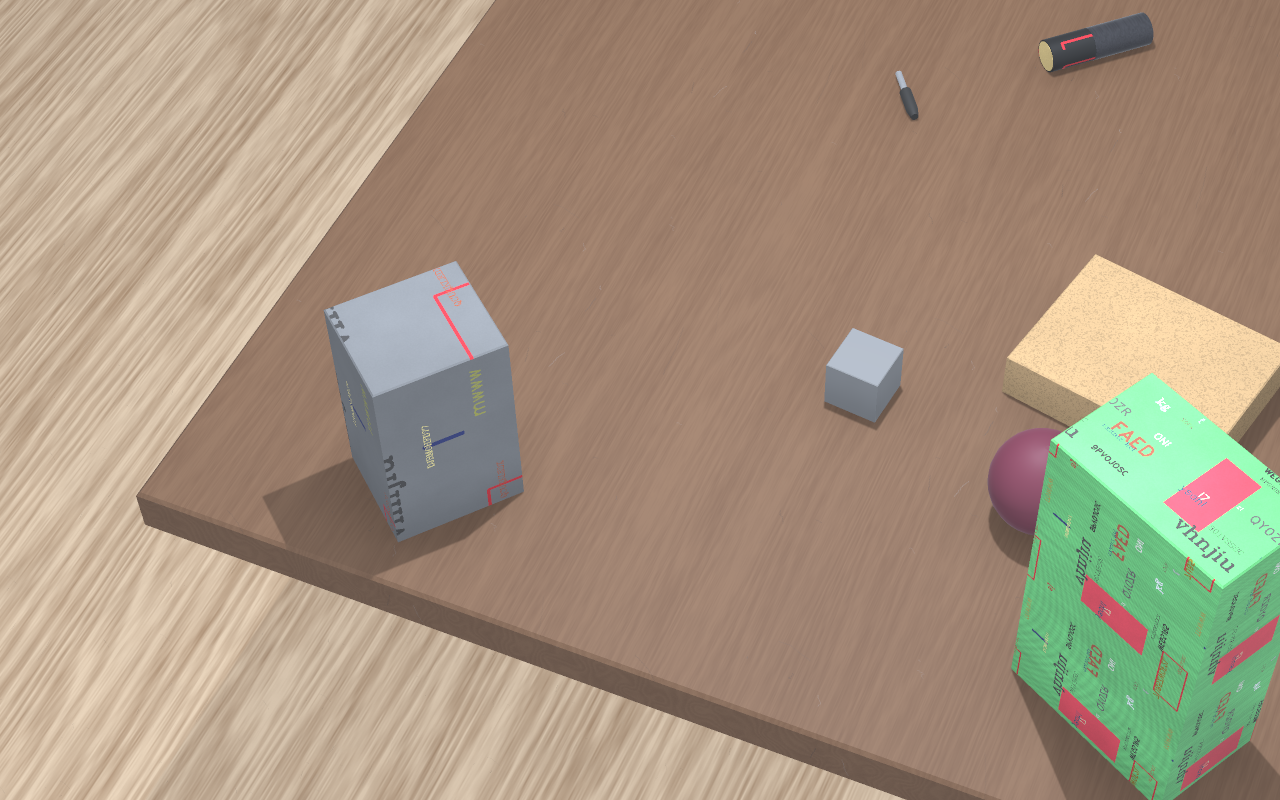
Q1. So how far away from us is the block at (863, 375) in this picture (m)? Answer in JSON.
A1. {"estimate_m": 1.26}

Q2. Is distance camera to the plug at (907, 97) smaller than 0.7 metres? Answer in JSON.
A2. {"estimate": false}

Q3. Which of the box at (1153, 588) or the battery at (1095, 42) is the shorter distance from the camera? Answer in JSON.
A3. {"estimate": "box"}

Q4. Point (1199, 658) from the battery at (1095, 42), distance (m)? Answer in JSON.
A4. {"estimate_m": 0.55}

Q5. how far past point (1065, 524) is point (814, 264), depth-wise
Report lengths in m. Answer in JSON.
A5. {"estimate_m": 0.30}

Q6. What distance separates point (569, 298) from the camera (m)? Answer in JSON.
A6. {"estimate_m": 1.34}

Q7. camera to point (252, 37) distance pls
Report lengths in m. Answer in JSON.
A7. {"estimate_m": 2.66}

